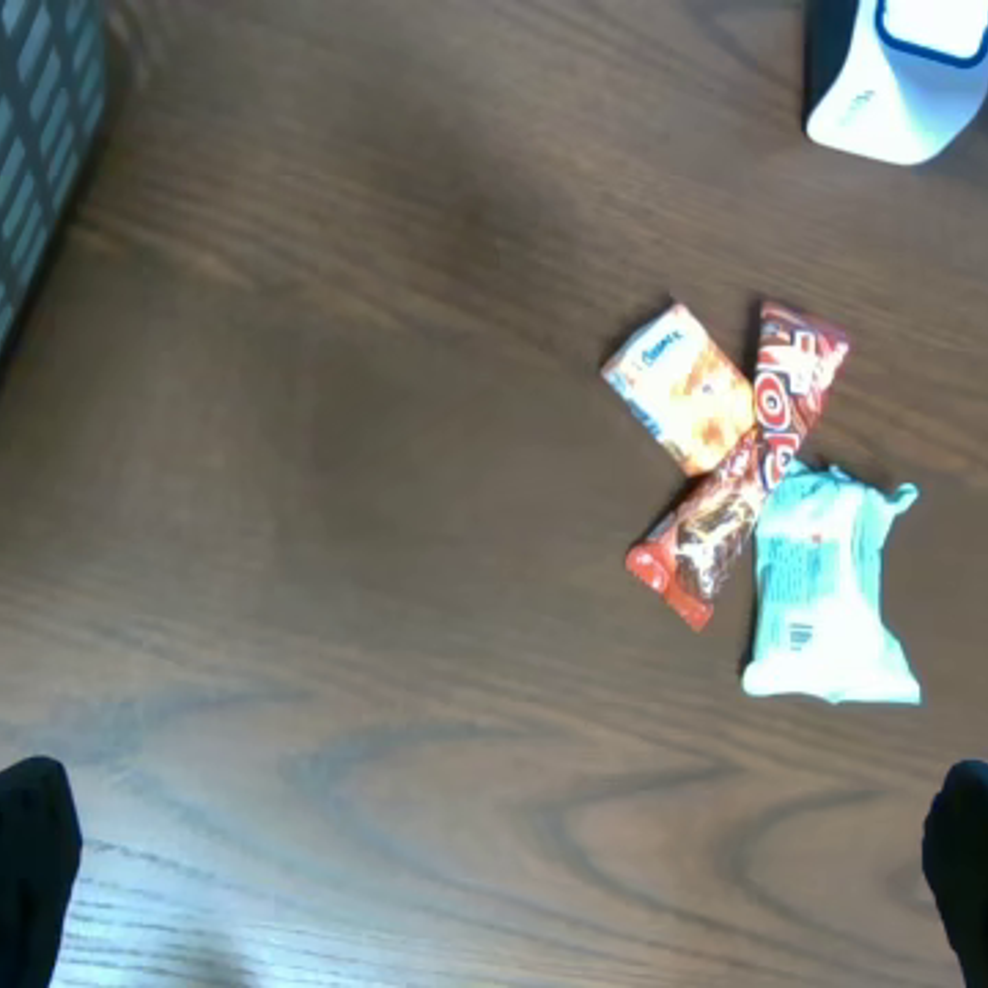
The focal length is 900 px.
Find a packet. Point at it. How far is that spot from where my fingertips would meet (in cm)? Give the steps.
Where the fingertips would meet: at (491, 809), depth: about 9.5 cm
Packet: at (679, 385), depth: about 45.8 cm
Ahead = object depth - fingertip depth = 45.8 - 9.5 = 36.3 cm
Right of the fingertips: about 9.3 cm
Down from the fingertips: about -8.9 cm
Straight-line distance = sqrt(ahead^2 + right^2 + down^2) = sqrt(36.3^2 + 9.3^2 + (-8.9)^2) = 38.5 cm
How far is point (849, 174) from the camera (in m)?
0.534
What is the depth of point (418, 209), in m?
0.461
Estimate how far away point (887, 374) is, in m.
0.514
